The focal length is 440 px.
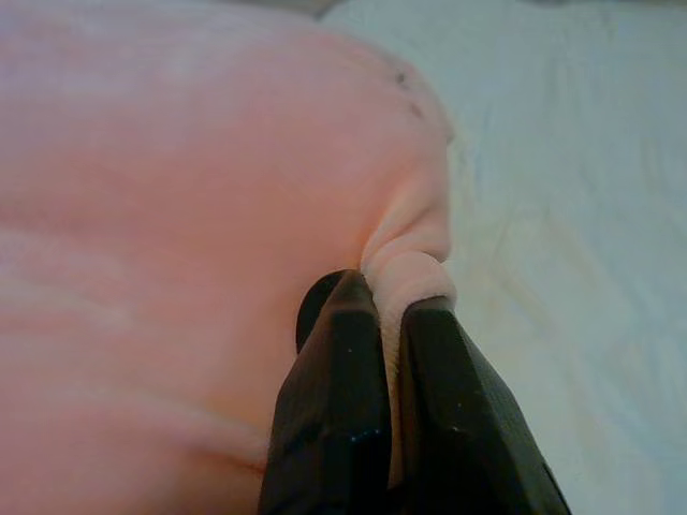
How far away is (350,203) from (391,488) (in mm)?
68

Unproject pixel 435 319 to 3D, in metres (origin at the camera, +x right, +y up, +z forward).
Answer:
(0.015, -0.010, 0.071)

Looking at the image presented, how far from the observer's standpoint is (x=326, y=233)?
111 millimetres

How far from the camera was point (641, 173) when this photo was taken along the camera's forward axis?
369 mm

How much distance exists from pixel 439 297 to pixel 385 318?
0.41 inches

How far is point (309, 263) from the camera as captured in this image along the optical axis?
0.357 ft

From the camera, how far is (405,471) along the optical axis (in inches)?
2.56

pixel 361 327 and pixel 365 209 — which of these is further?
pixel 365 209

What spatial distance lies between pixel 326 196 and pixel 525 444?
0.243 feet

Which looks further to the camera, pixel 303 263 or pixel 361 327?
pixel 303 263

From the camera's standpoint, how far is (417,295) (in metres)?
0.078

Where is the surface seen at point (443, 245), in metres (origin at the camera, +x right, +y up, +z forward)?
(0.025, 0.003, 0.108)

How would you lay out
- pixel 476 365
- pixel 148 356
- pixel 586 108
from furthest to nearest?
pixel 586 108 → pixel 148 356 → pixel 476 365

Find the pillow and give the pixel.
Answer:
(162,161)

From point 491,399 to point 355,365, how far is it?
0.77 inches

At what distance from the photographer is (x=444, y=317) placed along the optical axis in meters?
0.072

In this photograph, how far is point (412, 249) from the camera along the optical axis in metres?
0.099

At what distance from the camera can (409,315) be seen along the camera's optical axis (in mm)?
73
